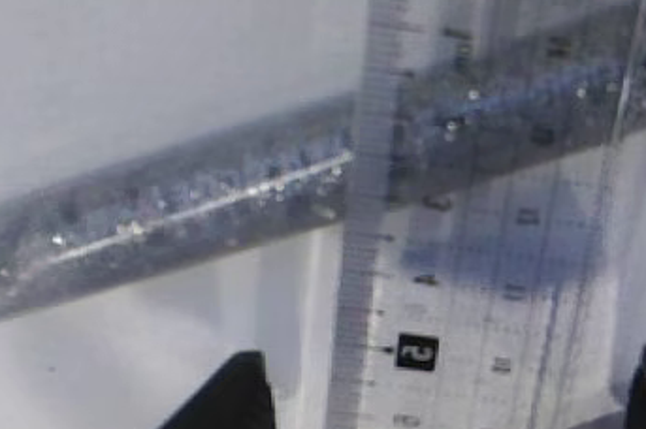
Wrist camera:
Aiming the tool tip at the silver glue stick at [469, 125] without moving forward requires 3 millimeters right and 35 millimeters up.
